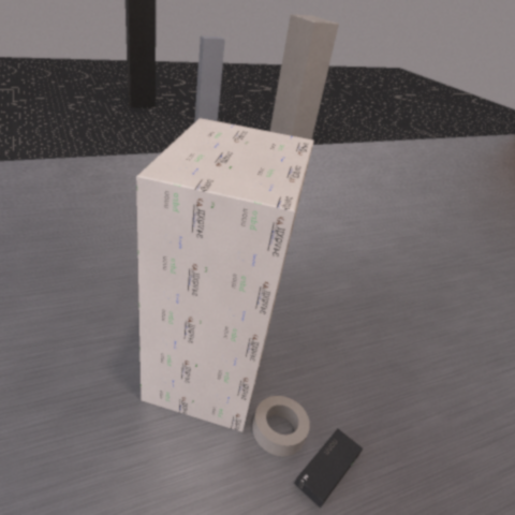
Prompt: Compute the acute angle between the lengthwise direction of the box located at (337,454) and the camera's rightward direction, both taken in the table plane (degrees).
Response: 50 degrees.

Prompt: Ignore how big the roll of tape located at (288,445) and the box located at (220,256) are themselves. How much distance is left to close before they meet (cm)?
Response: 0.8 centimeters.

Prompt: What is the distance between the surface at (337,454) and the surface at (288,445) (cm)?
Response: 4.8 centimeters.

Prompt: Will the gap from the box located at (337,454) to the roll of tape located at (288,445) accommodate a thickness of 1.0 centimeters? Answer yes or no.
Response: Yes.

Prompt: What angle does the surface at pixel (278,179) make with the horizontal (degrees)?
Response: 0 degrees.

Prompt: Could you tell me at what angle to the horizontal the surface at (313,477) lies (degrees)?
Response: 0 degrees.

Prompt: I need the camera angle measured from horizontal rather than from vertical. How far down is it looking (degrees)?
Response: 35 degrees.

